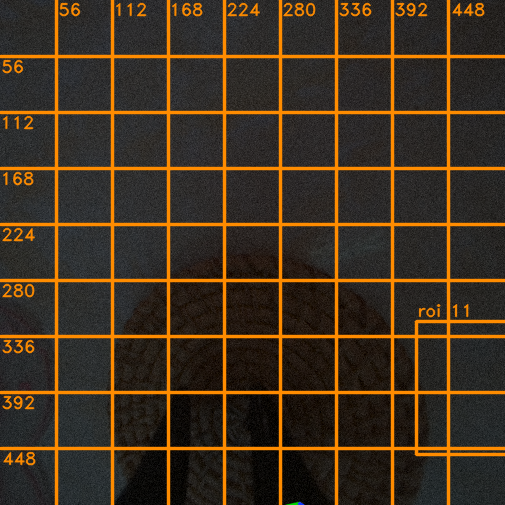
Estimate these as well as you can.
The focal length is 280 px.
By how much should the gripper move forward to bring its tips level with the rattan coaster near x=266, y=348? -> 0.006 m
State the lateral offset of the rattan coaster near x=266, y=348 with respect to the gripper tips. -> right 0.016 m
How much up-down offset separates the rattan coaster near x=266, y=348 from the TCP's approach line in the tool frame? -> up 0.018 m
